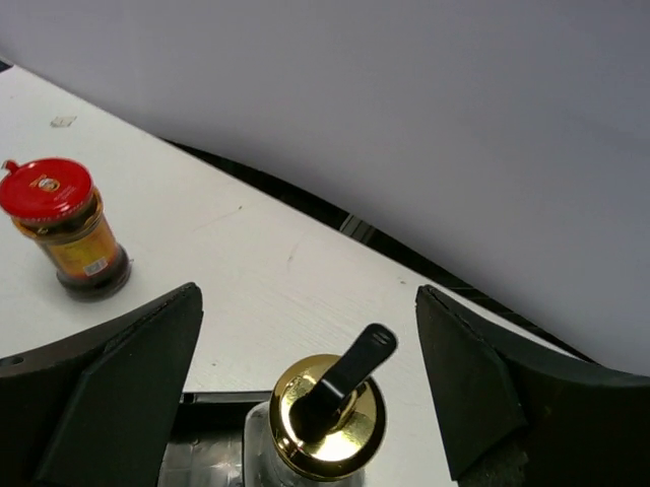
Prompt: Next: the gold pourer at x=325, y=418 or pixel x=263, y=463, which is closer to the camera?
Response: gold pourer at x=325, y=418

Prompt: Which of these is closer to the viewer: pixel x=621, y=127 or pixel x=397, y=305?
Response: pixel x=621, y=127

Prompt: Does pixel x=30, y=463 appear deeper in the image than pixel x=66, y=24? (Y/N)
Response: N

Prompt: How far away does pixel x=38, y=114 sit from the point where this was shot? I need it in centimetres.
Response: 54.5

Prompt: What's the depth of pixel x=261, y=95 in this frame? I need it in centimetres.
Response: 46.0

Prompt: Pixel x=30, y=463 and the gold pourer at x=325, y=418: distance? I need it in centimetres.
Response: 5.3

